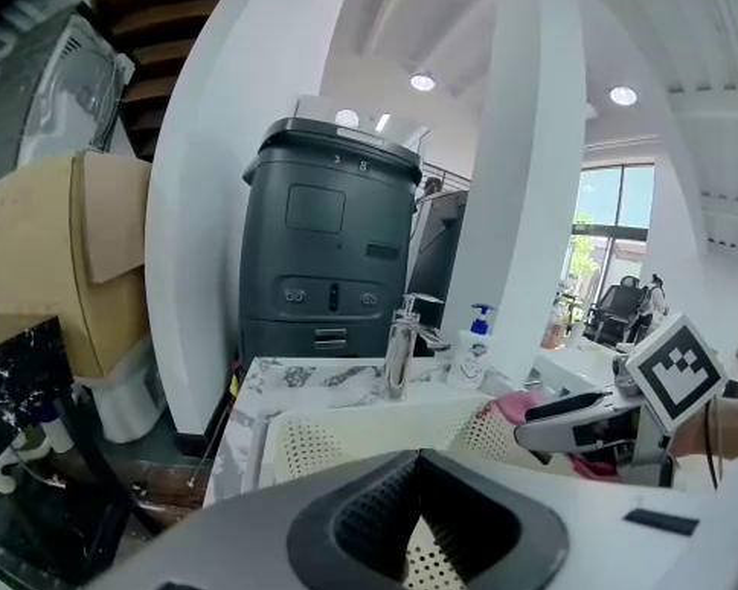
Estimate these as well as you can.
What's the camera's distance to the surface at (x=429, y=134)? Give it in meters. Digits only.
4.731

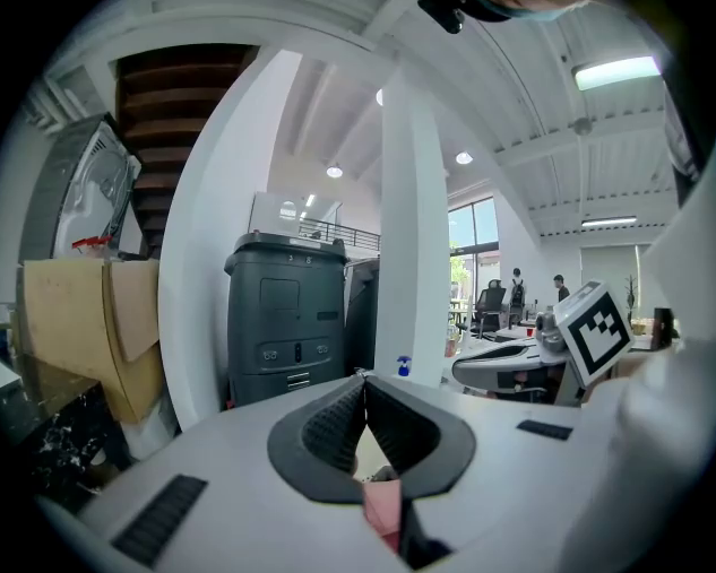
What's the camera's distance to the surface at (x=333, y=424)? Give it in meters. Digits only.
0.070

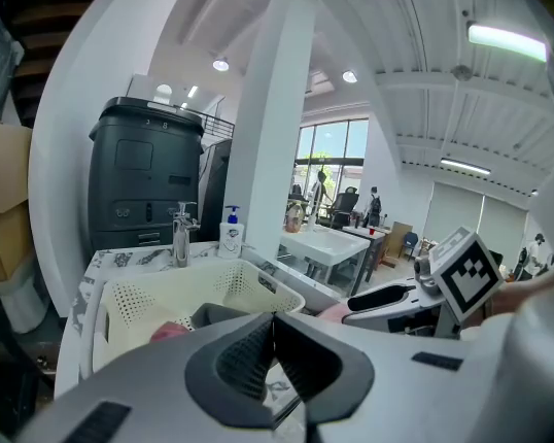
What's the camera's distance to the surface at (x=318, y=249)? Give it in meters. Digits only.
0.626

